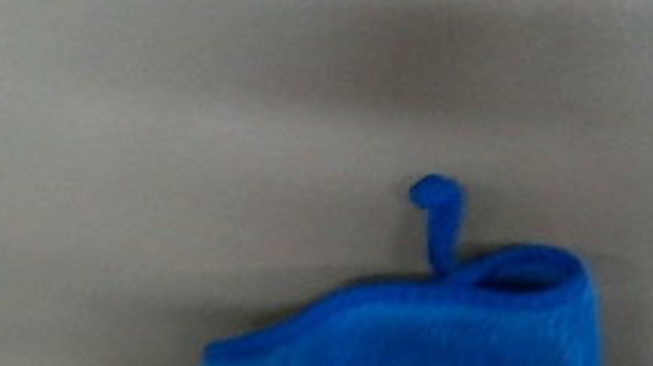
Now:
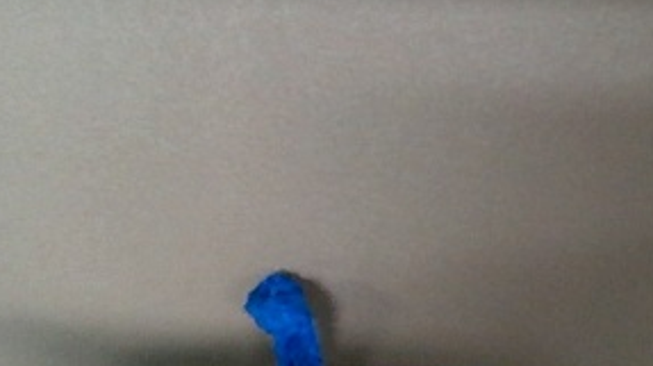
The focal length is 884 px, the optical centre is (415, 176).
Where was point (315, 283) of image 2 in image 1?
[452, 179]
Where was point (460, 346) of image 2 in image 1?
[536, 225]
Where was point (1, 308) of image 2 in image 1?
[220, 189]
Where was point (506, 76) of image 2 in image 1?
[590, 61]
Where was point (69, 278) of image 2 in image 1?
[280, 169]
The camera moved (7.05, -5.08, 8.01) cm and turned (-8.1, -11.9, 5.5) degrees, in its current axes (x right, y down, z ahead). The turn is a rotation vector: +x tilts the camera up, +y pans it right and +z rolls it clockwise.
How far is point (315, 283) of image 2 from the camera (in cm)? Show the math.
In image 1: (452, 179)
Lens distortion: small
Without the rotation = (452, 179) rotated by (8.1, 11.9, -5.5) degrees = (636, 38)
Parallax in x = 636 − 315 = 321 px
Pixels from centre = 636 − 415 = 221 px
Depth = (focal length × move right − pixels from centre × move ahead) / parallax = (884 × 7.05 − 221 × 8.01) / 321 = (6232.2 − 1770.21) / 321 = 4461.99 / 321 = 13.9 cm
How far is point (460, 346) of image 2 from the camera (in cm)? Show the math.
In image 1: (536, 225)
Lens distortion: small
Without the rotation = (536, 225) rotated by (8.1, 11.9, -5.5) degrees = (730, 77)
Parallax in x = 730 − 460 = 270 px
Pixels from centre = 730 − 415 = 315 px
Depth = (focal length × move right − pixels from centre × move ahead) / parallax = (884 × 7.05 − 315 × 8.01) / 270 = (6232.2 − 2523.15) / 270 = 3709.05 / 270 = 13.7 cm
